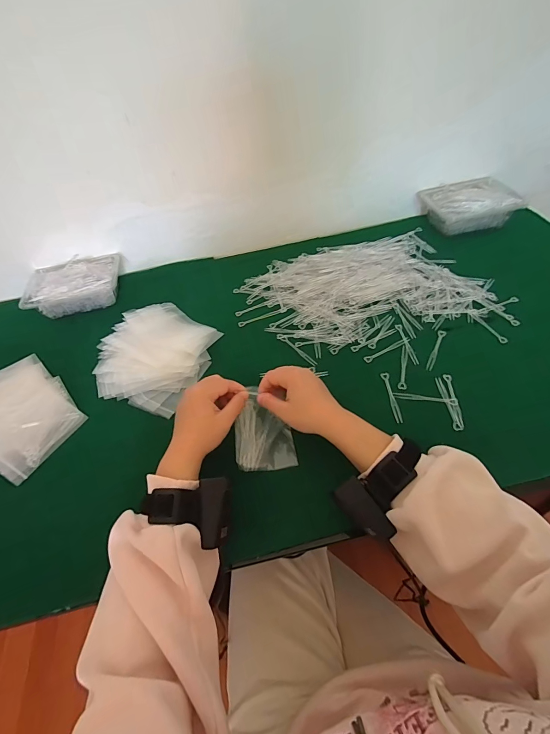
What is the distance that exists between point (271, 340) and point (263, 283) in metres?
0.150

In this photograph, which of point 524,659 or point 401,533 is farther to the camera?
point 401,533

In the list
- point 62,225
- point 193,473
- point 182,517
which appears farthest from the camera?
point 62,225

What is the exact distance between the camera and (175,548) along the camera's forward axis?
34.2 centimetres

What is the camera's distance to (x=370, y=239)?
74.7cm

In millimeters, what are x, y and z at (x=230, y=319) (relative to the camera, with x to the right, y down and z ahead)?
(-82, -87, 643)

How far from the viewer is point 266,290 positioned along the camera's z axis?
0.678m

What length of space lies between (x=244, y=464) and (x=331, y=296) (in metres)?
0.345

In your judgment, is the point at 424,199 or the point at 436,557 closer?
the point at 436,557

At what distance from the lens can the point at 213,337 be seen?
2.003 ft

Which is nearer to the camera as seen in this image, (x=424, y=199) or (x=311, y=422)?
(x=311, y=422)

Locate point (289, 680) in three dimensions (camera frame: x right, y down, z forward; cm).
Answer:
(1.8, 38.5, 43.1)

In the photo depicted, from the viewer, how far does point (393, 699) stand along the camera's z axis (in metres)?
0.348

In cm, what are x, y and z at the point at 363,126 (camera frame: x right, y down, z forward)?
(17.5, -47.4, 69.5)

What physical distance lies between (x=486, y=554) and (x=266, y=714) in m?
0.319

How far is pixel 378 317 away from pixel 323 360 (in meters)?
0.134

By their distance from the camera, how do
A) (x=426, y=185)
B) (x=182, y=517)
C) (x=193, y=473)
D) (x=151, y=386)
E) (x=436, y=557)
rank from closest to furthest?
(x=436, y=557)
(x=182, y=517)
(x=193, y=473)
(x=151, y=386)
(x=426, y=185)

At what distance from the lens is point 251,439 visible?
461 mm

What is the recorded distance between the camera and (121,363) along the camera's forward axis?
55.8 centimetres

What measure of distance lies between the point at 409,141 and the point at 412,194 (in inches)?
4.13

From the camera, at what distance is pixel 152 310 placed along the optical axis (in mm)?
623

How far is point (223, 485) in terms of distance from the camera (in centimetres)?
37.7

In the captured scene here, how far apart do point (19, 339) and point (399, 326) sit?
2.292 feet
